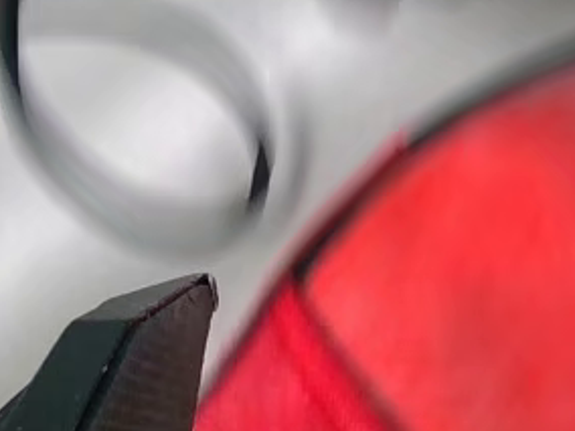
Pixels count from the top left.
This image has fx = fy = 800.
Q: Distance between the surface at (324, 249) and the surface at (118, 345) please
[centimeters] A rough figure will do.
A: 15
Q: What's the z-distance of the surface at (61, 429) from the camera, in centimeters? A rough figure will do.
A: 7
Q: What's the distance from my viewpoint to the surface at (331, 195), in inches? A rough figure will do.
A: 9
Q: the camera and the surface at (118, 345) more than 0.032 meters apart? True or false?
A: True.
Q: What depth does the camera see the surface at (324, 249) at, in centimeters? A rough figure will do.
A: 23
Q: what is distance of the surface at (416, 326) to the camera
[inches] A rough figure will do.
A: 8
